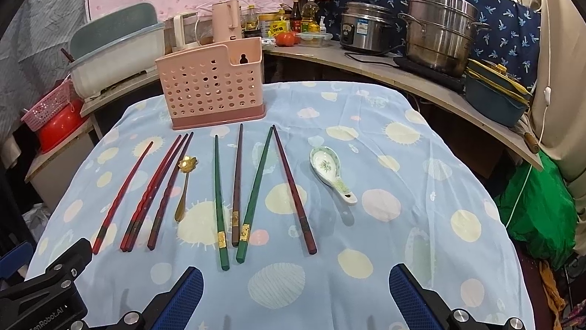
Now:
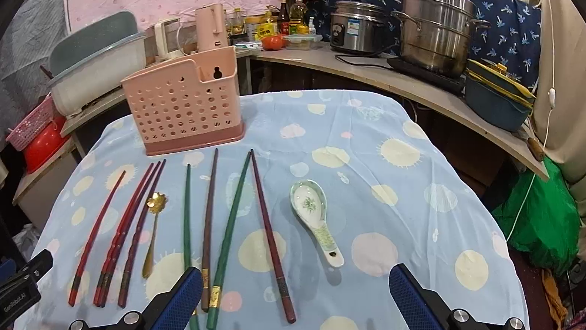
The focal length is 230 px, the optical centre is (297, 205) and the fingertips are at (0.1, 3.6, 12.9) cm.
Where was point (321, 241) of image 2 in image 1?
[338, 188]
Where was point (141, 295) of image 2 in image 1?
[172, 236]
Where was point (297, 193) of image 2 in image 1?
[315, 156]
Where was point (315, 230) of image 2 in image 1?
[331, 182]
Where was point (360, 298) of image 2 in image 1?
[370, 236]
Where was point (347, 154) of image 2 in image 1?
[356, 132]
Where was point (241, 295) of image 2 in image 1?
[268, 232]
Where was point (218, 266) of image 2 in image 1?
[248, 210]
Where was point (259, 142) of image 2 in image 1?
[279, 120]
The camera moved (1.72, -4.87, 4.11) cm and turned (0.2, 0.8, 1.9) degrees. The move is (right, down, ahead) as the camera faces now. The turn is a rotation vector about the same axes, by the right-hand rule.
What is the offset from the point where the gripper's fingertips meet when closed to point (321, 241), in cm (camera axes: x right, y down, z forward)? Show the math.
Match in image 1: (338, 188)
Lens distortion: small
Without the rotation = (338, 188) rotated by (-0.2, -0.8, -1.9) degrees = (334, 188)
Disparity in y = 188 - 241 = -53 px
Pixels from centre = 188 - 205 = -17 px
Depth = (focal length * move down - pixels from centre * move ahead) / disparity = (230 * (-4.87) - (-17) * 4.11) / (-53) = (-1120.1 - (-69.87)) / (-53) = -1050.23 / (-53) = 19.8 cm
Right of the camera = (x - centre x) * depth / focal length = (321 - 297) * 19.8 / 230 = 2.1 cm
Down from the camera = (y - centre y) * depth / focal length = (241 - 205) * 19.8 / 230 = 3.1 cm
From the fingertips = (right, down, depth) - fingertips = (2.1, 3.1, 19.8) - (0.1, 3.6, 12.9) = (2.0, -0.5, 6.9) cm
Is that point where the fingertips would close? no
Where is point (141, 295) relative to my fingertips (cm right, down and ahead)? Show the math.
Match in image 1: (172, 236)
Lens distortion: too large to triangulate
Estimated depth ≈ 17.2 cm
Right of the camera ≈ -15.1 cm
Down from the camera ≈ 8.7 cm
From the fingertips = (right, down, depth) - fingertips = (-15.1, 8.7, 17.2) - (0.1, 3.6, 12.9) = (-15.2, 5.1, 4.3) cm
Is that point where the fingertips would close? no
